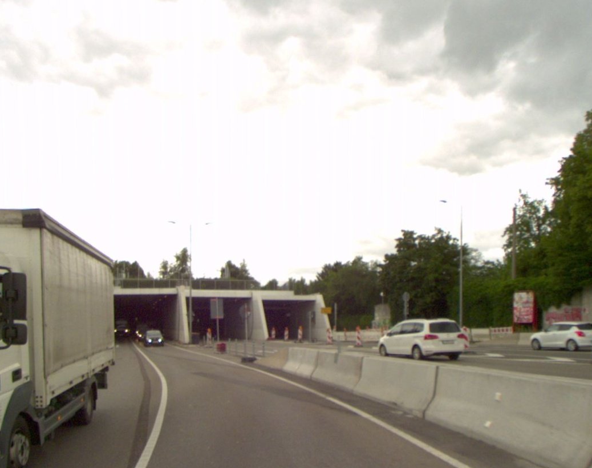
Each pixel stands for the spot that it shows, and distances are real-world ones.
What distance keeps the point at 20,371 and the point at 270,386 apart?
983cm

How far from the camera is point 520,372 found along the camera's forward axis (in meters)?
16.2

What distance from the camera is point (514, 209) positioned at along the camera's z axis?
70.3 meters

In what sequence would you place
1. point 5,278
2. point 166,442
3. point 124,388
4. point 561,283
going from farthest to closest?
1. point 561,283
2. point 124,388
3. point 166,442
4. point 5,278

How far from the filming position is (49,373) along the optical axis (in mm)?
5666

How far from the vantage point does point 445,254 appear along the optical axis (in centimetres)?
5549

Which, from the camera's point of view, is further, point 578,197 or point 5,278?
point 578,197

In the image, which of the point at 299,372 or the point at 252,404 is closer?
the point at 252,404

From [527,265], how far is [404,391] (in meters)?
53.6

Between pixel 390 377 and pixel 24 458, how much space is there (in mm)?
6704

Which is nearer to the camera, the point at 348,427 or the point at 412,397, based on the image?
the point at 348,427

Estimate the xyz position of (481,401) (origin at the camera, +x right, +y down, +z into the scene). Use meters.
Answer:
(2.38, 2.20, 6.73)

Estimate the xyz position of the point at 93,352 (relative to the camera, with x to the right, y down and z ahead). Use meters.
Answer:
(-3.50, 2.01, 8.37)

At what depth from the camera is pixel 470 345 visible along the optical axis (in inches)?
766

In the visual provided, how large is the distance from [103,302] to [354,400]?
5702 millimetres

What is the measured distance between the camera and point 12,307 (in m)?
4.45

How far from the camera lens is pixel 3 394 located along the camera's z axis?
4.99 metres

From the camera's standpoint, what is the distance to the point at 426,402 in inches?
326

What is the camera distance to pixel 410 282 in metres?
53.9

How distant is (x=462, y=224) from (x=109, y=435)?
40064mm

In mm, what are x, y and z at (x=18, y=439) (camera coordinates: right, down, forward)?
(-3095, 2235, 5181)

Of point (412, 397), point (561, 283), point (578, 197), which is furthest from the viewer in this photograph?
point (561, 283)

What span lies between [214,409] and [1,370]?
612cm
